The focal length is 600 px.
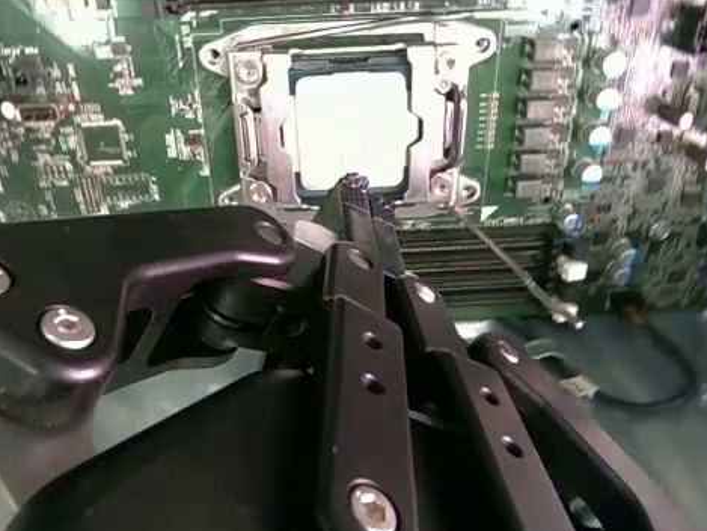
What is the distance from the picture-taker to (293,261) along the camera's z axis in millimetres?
111

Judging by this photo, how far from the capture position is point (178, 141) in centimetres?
21.9

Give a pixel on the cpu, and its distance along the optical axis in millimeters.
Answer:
[348,130], 214 millimeters

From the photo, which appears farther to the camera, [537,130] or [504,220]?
[504,220]

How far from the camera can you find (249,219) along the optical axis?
110 mm

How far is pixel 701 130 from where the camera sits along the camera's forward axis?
9.22 inches

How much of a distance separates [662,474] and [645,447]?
0.038 ft

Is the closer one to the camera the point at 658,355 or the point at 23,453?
the point at 23,453

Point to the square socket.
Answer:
[348,50]

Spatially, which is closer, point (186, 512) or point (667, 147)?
point (186, 512)

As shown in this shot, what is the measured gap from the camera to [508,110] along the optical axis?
224 millimetres

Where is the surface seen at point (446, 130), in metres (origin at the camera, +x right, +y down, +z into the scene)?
(0.034, -0.049, 0.220)

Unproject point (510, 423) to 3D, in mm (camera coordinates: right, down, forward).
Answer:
(23, 24, 91)

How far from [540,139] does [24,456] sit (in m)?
0.203

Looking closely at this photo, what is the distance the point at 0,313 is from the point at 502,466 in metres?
0.065

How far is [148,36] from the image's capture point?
0.200m

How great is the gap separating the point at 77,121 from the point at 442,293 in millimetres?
161

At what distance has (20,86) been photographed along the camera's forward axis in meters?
0.202

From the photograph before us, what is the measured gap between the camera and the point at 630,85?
22.3 centimetres
